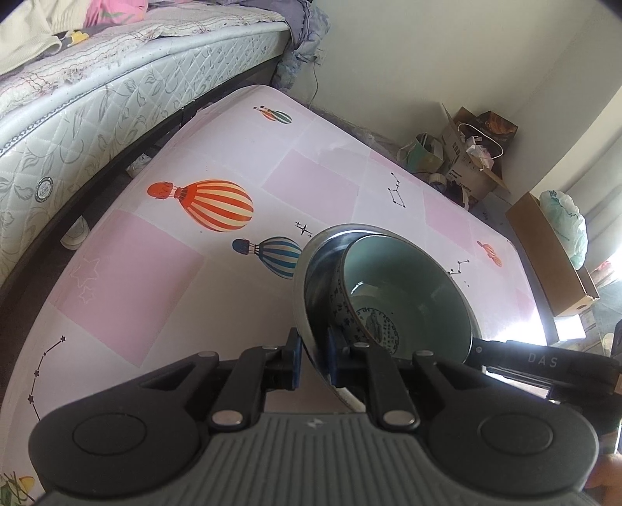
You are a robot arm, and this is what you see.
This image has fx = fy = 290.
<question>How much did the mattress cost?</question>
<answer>The photo can't tell us that.</answer>
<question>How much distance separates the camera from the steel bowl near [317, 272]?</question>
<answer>~17.9 centimetres.</answer>
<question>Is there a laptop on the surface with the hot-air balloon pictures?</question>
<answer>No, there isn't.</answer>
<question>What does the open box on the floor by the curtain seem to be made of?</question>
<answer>It seems to be made of brown cardboard.</answer>
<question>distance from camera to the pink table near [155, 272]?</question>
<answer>~18.5 centimetres.</answer>
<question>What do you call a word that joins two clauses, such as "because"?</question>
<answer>A conjunction.</answer>
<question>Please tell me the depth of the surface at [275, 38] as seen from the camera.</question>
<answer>~96.7 centimetres.</answer>
